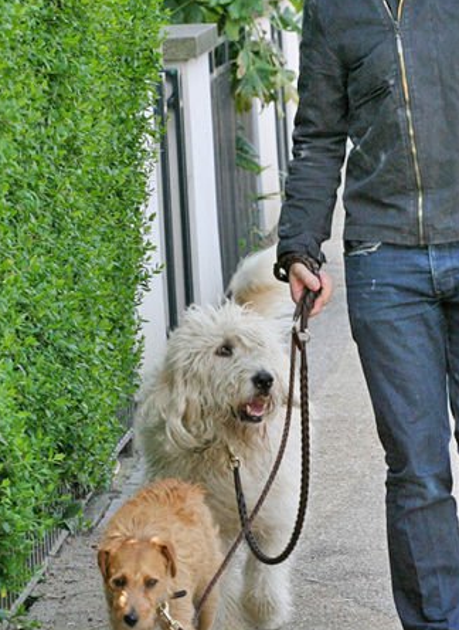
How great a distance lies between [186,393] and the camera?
582cm

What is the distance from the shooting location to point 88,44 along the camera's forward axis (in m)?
6.42

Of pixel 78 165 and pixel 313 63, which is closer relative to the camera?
pixel 313 63

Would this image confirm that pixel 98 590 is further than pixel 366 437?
No

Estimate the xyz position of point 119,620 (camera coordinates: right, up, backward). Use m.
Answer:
(-0.28, -0.77, -5.11)

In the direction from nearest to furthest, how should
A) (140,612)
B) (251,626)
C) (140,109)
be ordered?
(140,612)
(251,626)
(140,109)

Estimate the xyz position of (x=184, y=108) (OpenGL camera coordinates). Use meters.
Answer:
(-0.21, 0.96, -9.45)

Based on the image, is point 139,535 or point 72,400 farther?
point 72,400

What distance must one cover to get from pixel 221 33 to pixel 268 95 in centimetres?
54

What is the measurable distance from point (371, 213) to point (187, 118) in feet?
14.2

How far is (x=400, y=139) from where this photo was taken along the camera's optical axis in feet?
16.9

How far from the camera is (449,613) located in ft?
17.6

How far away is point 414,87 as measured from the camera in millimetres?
5113

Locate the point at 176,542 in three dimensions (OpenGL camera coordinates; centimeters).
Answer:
(-14, -59, -529)

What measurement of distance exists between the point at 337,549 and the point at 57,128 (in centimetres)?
175

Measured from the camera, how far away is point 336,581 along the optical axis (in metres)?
6.46

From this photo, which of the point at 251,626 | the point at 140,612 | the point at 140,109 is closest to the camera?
the point at 140,612

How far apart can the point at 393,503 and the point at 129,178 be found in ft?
7.43

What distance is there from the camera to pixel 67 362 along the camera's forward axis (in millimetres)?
6318

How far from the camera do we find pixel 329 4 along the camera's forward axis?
5219 mm

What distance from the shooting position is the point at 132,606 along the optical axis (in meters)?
5.02

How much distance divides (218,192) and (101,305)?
377 cm

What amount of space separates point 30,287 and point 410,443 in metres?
1.22
